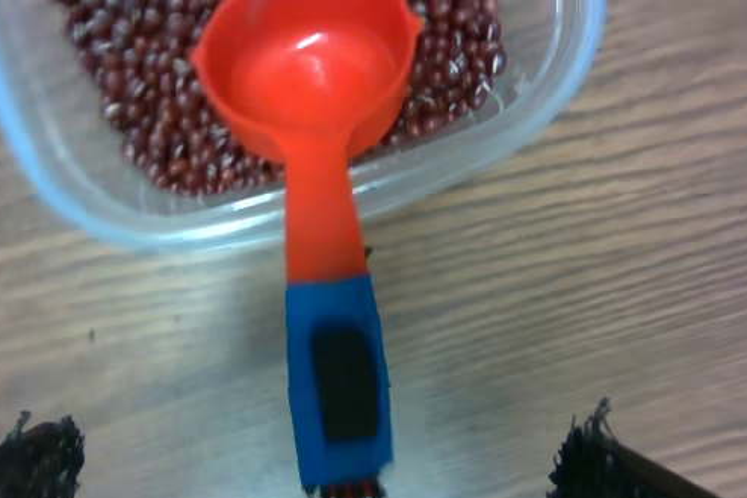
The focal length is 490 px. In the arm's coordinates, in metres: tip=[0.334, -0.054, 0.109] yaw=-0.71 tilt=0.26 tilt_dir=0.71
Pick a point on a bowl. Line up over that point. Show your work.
Bowl: pixel (44, 96)
Going straight down, the gripper lands at: (320, 412)
Offset right in the image ≈ -0.075 m
Offset up in the image ≈ 0.075 m
Image right, in the arm's axes = (cos(yaw), sin(yaw)) = (cos(-0.71), sin(-0.71)) = (0.758, -0.652)
Image up, in the arm's axes = (-sin(yaw), cos(yaw)) = (0.652, 0.758)
Move = offset right · image right + offset up · image up = -0.075 · (0.758, -0.652) + 0.075 · (0.652, 0.758) = (-0.008, 0.106) m
New position = tip + move = (0.334, -0.054) + (-0.008, 0.106) = (0.326, 0.052) m
Distance to move = √((-0.008)² + 0.106²) = 0.106 m
Lined up before moving (within 0.02 m)? 0.106 ≥ 0.02, so no
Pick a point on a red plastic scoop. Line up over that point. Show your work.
Red plastic scoop: pixel (303, 61)
Going straight down, the gripper lands at: (320, 412)
Offset right in the image ≈ -0.004 m
Offset up in the image ≈ 0.093 m
Image right, in the arm's axes = (cos(yaw), sin(yaw)) = (cos(-0.71), sin(-0.71)) = (0.758, -0.652)
Image up, in the arm's axes = (-sin(yaw), cos(yaw)) = (0.652, 0.758)
Move = offset right · image right + offset up · image up = -0.004 · (0.758, -0.652) + 0.093 · (0.652, 0.758) = (0.058, 0.073) m
New position = tip + move = (0.334, -0.054) + (0.058, 0.073) = (0.392, 0.019) m
Distance to move = √(0.058² + 0.073²) = 0.093 m
Lined up before moving (within 0.02 m)? 0.093 ≥ 0.02, so no
